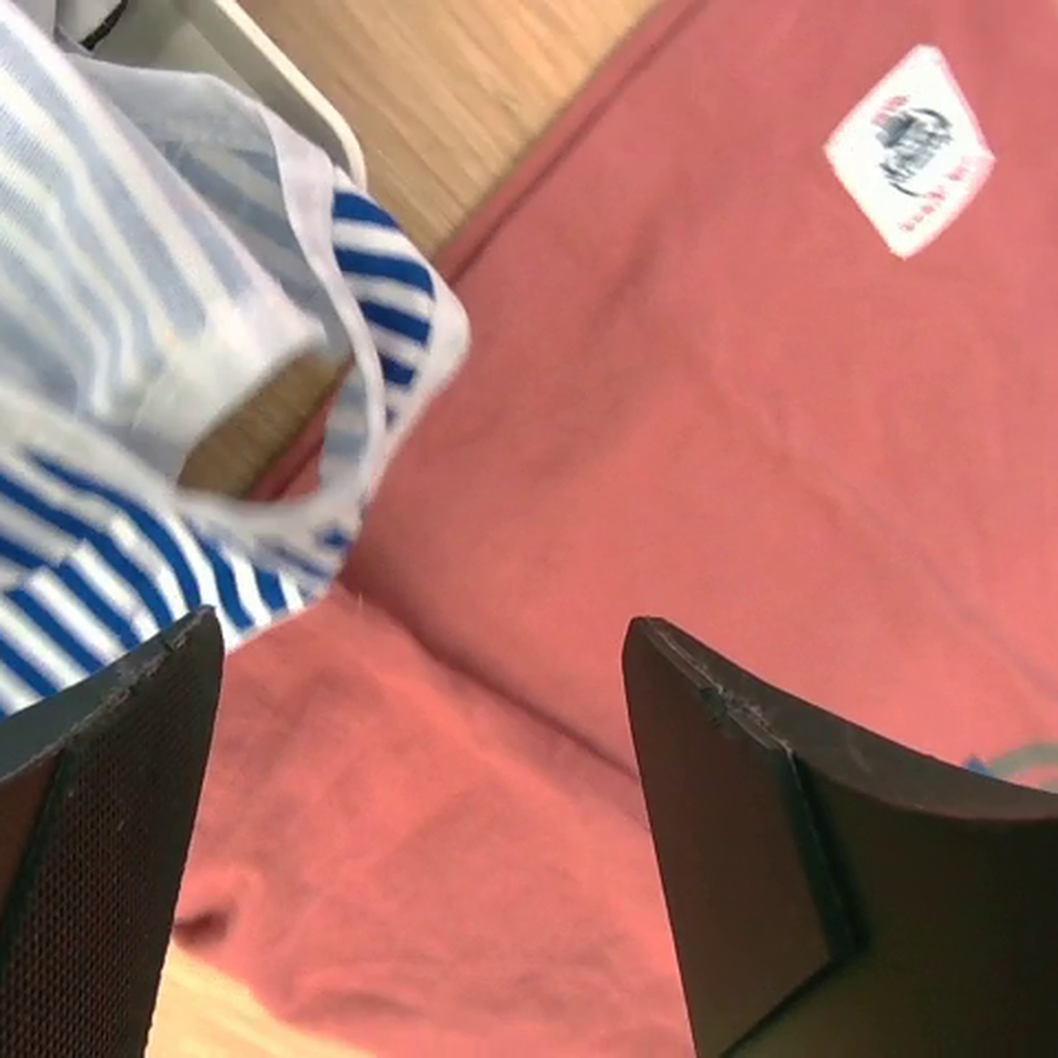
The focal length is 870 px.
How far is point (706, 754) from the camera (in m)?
0.11
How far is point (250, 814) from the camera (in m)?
0.25
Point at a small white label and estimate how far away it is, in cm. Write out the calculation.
Location: (911, 155)
Endpoints: (854, 195), (969, 110)
Size in pixels = √((969 - 854)² + (195 - 110)²) = 143 px
Real size ≈ 4.2 cm
Depth = focal length × real size / size in pixels = 870 × 4.2 / 143 = 25.6 cm
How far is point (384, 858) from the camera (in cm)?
26.2
